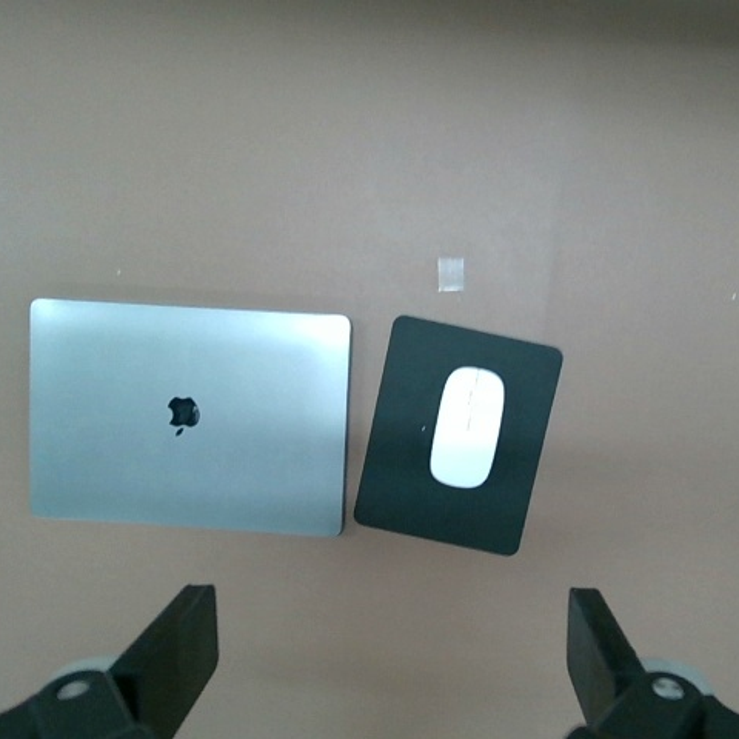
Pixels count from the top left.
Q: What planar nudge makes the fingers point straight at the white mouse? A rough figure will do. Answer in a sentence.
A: It needs 49 mm to the right and 4 mm up.
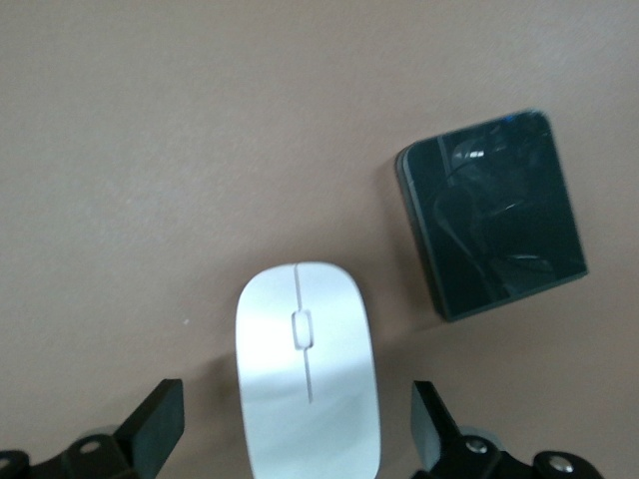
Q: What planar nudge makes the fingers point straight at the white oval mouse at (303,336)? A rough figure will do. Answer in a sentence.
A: It needs 2 mm to the right and 23 mm up.
